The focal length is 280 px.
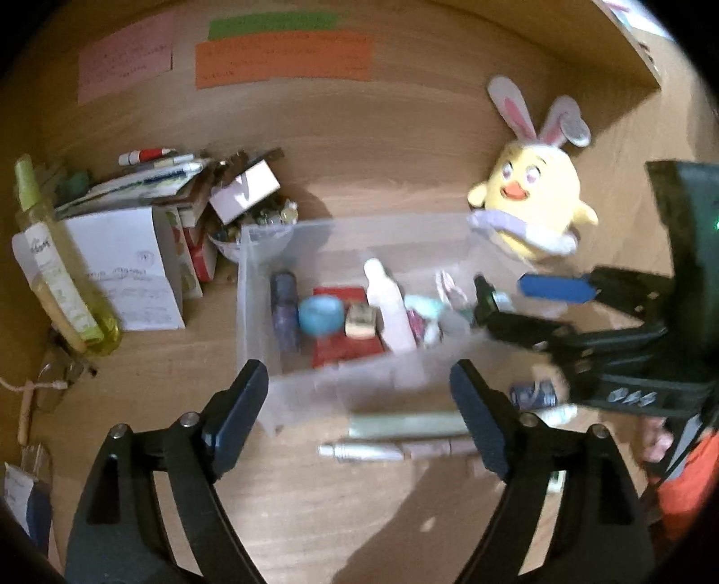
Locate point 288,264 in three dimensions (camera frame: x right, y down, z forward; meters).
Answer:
(-0.071, -0.027, 0.270)

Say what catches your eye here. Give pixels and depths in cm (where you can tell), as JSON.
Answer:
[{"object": "green bottle", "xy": [59, 265]}, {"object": "blue packet", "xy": [533, 395], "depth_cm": 20.0}, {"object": "orange sleeve", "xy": [688, 476]}, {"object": "clear plastic box", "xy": [252, 288]}, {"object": "pale bottle", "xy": [389, 306], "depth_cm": 26.0}, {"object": "blue ring", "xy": [320, 315]}]

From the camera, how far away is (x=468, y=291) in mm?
305

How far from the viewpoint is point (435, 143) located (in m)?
0.348

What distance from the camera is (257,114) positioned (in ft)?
0.852

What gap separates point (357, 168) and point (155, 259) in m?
0.272

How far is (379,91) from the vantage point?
0.917ft

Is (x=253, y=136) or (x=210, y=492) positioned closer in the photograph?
(x=210, y=492)

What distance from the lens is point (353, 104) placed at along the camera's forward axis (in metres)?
0.285

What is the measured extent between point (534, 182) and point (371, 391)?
32.4cm

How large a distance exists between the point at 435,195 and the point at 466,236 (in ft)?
0.405

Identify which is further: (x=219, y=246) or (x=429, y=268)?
(x=429, y=268)

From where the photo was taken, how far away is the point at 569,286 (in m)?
0.150

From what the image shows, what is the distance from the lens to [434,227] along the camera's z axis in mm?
296

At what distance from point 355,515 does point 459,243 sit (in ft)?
0.999

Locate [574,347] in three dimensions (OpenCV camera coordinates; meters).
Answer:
(0.099, 0.026, 0.097)

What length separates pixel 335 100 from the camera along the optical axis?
0.906 feet

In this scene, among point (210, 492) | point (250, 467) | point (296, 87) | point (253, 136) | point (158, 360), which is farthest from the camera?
point (253, 136)
